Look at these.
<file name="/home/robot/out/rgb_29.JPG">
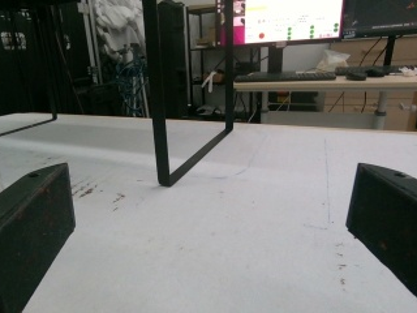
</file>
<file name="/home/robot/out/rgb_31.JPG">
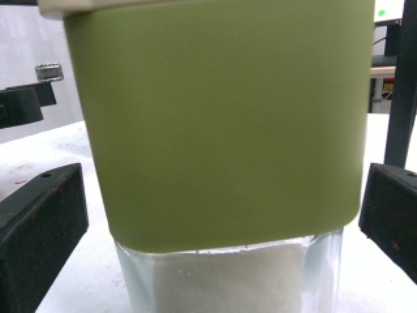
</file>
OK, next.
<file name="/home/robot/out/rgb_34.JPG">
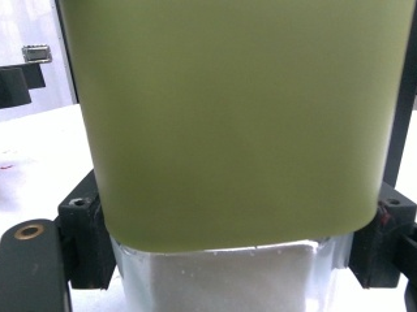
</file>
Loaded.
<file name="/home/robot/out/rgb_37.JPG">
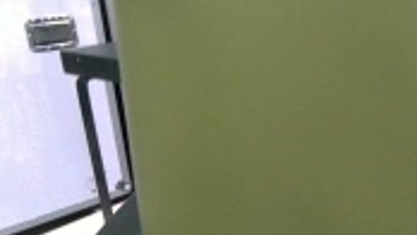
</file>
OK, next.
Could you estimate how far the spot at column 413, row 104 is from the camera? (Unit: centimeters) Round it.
5 cm.
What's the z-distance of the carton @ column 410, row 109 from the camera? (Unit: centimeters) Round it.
5 cm.
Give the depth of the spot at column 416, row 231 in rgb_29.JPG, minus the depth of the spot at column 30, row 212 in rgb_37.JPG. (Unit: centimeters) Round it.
-185 cm.
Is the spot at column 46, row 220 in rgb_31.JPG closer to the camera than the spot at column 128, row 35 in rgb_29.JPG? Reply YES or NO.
YES.
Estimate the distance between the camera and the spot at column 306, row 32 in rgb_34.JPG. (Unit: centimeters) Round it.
4 cm.
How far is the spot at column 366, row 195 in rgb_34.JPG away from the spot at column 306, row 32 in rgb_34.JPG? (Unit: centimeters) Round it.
3 cm.
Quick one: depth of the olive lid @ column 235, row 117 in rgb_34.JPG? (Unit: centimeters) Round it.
4 cm.
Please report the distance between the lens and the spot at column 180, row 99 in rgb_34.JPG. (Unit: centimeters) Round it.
4 cm.
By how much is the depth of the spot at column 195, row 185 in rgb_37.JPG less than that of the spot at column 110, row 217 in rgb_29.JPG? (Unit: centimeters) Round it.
15 cm.
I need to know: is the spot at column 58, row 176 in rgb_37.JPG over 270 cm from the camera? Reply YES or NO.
NO.
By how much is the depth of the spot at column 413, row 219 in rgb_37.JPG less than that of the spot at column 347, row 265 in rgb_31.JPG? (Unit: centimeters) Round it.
10 cm.
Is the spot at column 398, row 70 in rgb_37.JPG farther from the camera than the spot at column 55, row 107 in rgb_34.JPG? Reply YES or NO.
NO.
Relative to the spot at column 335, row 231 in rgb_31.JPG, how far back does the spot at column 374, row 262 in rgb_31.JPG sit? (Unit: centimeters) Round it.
9 cm.
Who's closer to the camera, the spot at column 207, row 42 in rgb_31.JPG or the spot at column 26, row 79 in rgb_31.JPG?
The spot at column 207, row 42 in rgb_31.JPG.
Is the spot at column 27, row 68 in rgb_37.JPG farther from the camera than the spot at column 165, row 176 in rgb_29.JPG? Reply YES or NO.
YES.
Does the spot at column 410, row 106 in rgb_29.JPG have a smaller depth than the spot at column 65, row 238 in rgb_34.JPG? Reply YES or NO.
NO.
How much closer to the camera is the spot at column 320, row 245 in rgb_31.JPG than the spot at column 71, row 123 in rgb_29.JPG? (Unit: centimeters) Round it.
44 cm.
